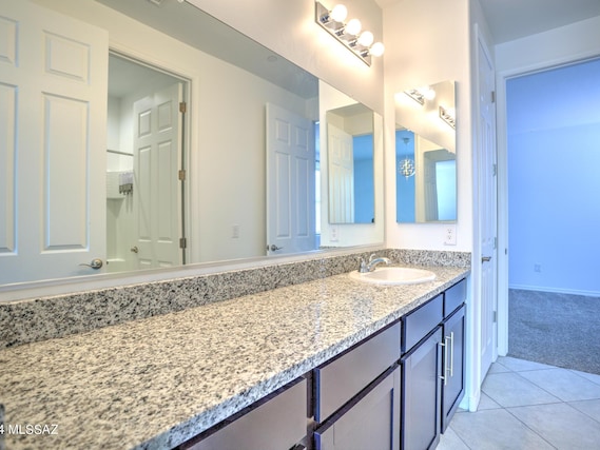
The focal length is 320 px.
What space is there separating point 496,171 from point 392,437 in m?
2.24

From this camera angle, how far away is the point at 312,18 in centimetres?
160

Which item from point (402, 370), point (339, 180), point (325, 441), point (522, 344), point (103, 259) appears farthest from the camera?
point (522, 344)

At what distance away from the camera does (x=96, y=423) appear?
431 millimetres

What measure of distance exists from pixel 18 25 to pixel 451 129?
1957 mm

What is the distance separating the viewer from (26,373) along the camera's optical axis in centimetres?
58

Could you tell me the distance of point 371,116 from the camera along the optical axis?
2100 millimetres

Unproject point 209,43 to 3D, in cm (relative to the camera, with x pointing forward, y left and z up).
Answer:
(114, 32, 64)

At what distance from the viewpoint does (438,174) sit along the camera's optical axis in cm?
198

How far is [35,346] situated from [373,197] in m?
1.83

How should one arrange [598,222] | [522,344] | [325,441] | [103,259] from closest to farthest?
[325,441] < [103,259] < [522,344] < [598,222]

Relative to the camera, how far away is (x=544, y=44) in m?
2.38

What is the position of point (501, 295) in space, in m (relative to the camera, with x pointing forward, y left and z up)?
(2.57, -1.60, -0.56)

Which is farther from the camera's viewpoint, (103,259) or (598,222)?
(598,222)

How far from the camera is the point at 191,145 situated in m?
1.09

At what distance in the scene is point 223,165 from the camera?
120 cm

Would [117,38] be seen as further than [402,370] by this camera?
No

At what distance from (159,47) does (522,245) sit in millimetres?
5542

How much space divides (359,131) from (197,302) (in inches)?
57.9

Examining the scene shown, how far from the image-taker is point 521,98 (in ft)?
11.9

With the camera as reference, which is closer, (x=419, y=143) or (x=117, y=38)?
(x=117, y=38)

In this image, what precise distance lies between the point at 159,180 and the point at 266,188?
477 mm

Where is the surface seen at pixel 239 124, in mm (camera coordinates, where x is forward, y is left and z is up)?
(1275, 237, 394)
